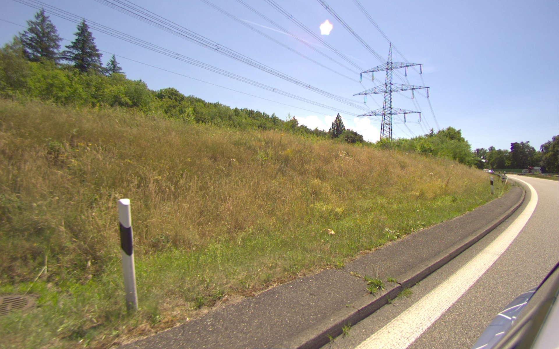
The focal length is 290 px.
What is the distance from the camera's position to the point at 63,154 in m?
5.61

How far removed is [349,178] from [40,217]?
950 cm

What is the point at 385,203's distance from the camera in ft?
32.6

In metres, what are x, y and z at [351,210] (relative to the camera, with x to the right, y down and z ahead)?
(2.20, 1.09, 8.35)

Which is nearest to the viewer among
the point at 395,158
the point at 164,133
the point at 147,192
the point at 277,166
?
the point at 147,192

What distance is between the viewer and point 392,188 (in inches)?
442

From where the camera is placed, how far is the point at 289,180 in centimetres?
880

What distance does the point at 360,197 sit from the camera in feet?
34.1

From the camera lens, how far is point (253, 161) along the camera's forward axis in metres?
8.70

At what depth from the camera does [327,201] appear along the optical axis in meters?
8.03

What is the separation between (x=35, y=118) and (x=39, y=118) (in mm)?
240

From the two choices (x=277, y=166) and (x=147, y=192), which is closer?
(x=147, y=192)

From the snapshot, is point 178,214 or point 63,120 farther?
point 63,120

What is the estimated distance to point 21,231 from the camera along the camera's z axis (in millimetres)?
4323

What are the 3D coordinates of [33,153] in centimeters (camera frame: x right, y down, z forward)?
(-452, -31, 539)

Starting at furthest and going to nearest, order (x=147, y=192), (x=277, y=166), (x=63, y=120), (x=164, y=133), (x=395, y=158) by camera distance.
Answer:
1. (x=395, y=158)
2. (x=277, y=166)
3. (x=164, y=133)
4. (x=63, y=120)
5. (x=147, y=192)

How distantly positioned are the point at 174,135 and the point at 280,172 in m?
3.45

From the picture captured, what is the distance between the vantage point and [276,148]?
10.4 m

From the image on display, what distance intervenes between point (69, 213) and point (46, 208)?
30 cm

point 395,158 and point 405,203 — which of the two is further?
point 395,158

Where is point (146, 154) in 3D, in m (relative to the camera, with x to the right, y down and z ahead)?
(-3.21, -0.39, 7.14)

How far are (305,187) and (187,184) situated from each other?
3.97 m

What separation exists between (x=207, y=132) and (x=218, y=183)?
3089 millimetres
